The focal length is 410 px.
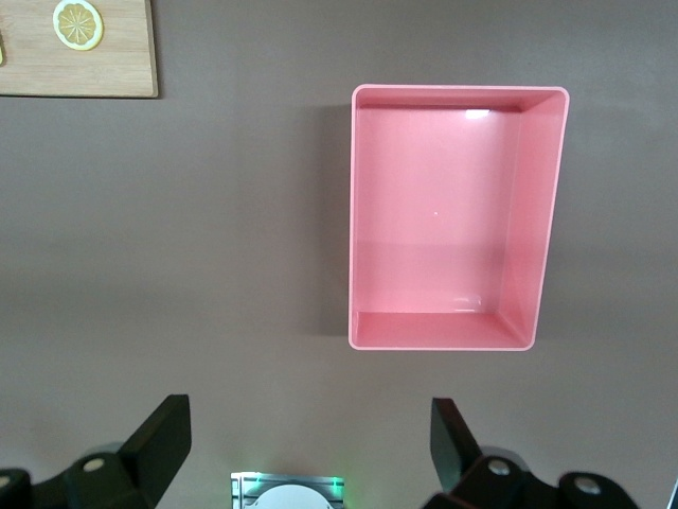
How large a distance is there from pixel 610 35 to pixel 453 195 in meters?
0.278

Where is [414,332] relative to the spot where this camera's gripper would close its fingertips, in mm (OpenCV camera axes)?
(111, 45, 399)

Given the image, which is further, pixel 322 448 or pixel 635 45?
pixel 322 448

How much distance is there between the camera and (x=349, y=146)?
1.839 ft

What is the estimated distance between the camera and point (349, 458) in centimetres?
69.5

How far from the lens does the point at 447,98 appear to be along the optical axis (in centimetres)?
50.4

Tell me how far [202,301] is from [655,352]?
2.321 ft

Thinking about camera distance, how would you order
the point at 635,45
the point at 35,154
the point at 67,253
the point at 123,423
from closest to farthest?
1. the point at 635,45
2. the point at 35,154
3. the point at 67,253
4. the point at 123,423

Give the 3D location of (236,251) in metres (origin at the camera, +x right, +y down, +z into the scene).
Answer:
(-0.154, -0.006, 0.600)

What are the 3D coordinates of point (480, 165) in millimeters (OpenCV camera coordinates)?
(191, -124, 564)

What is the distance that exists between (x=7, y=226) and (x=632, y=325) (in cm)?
94.7

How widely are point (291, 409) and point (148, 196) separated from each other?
0.398 metres

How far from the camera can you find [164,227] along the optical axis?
0.591 meters

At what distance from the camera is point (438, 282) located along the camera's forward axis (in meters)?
0.609

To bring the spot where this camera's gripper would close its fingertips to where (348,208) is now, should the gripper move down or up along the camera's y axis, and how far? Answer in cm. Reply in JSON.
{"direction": "up", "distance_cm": 12.7}

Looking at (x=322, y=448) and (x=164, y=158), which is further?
(x=322, y=448)

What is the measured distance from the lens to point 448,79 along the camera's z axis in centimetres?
53.6

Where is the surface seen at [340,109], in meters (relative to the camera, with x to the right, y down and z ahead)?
(-0.002, -0.196, 0.548)

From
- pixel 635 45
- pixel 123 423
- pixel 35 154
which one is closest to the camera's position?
pixel 635 45

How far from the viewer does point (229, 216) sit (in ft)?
1.925

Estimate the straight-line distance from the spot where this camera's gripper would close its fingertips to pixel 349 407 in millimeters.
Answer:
539

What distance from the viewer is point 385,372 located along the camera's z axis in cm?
65.0

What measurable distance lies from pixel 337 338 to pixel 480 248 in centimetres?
25.3

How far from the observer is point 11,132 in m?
0.557

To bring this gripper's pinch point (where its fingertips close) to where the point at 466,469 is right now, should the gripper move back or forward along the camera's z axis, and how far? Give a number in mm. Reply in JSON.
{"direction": "back", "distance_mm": 53}

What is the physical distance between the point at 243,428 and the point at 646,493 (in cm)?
70.6

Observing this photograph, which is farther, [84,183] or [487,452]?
[487,452]
